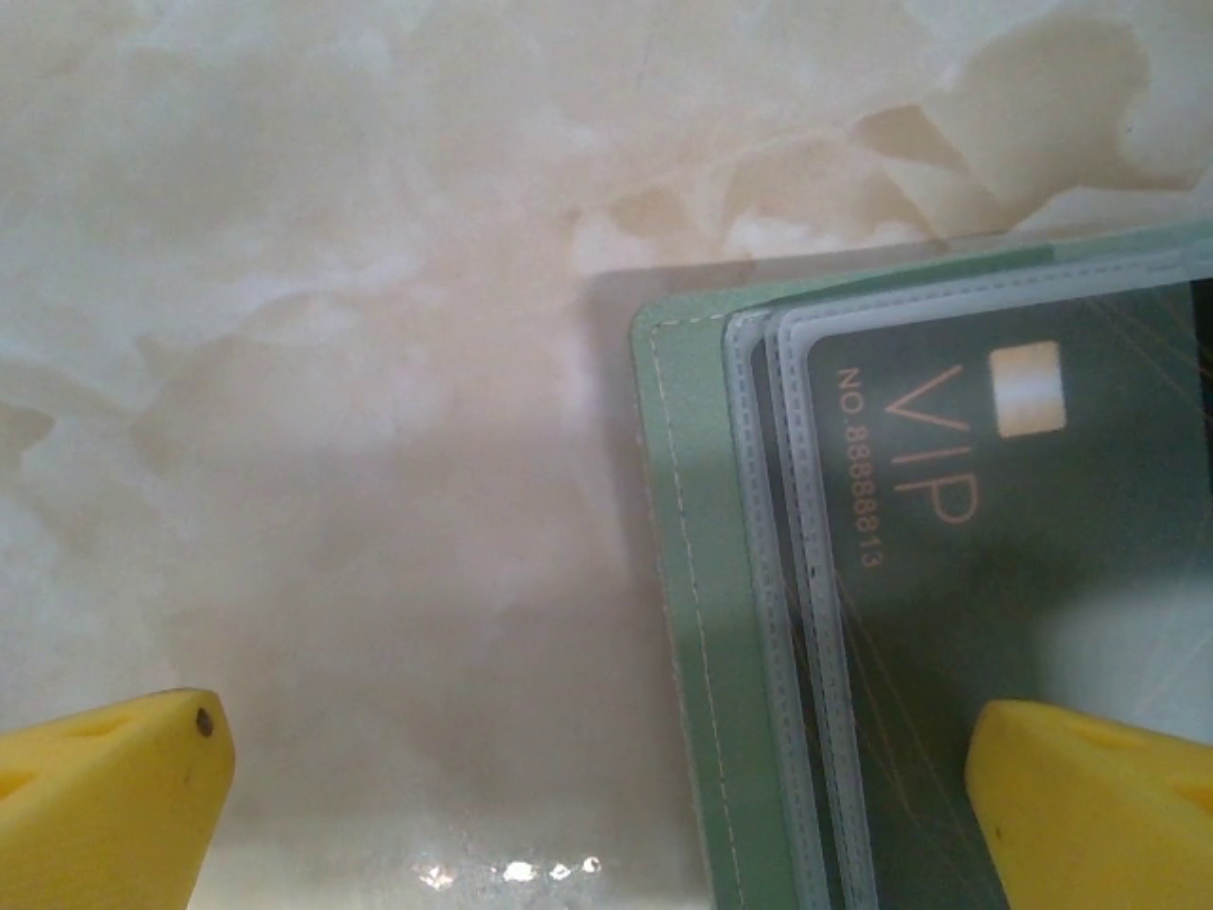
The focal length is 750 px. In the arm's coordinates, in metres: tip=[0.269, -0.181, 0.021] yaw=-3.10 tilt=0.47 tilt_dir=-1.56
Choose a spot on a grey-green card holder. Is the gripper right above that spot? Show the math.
Grey-green card holder: at (687, 567)
Going straight down, the gripper lands at: (598, 706)
Error right in the picture ≈ 0.011 m
Error up in the picture ≈ 0.021 m
Picture right, in the arm's axes = (cos(yaw), sin(yaw)) = (cos(-3.10), sin(-3.10)) = (-0.999, -0.042)
Picture up, in the arm's axes = (-sin(yaw), cos(yaw)) = (0.042, -0.999)
Move = error right × picture right + error up × picture up = 0.011 × (-0.999, -0.042) + 0.021 × (0.042, -0.999) = (-0.010, -0.021) m
New position = tip + move = (0.269, -0.181) + (-0.010, -0.021) = (0.259, -0.202) m
Distance to move = √((-0.010)² + (-0.021)²) = 0.023 m
Lined up (within 0.02 m)? 0.023 ≥ 0.02, so no
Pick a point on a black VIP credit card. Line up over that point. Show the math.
Black VIP credit card: at (1024, 567)
Going straight down, the gripper lands at: (598, 706)
Error right in the picture ≈ 0.053 m
Error up in the picture ≈ 0.021 m
Picture right, in the arm's axes = (cos(yaw), sin(yaw)) = (cos(-3.10), sin(-3.10)) = (-0.999, -0.042)
Picture up, in the arm's axes = (-sin(yaw), cos(yaw)) = (0.042, -0.999)
Move = error right × picture right + error up × picture up = 0.053 × (-0.999, -0.042) + 0.021 × (0.042, -0.999) = (-0.052, -0.023) m
New position = tip + move = (0.269, -0.181) + (-0.052, -0.023) = (0.217, -0.204) m
Distance to move = √((-0.052)² + (-0.023)²) = 0.057 m
Lined up before the move (within 0.02 m)? 0.057 ≥ 0.02, so no
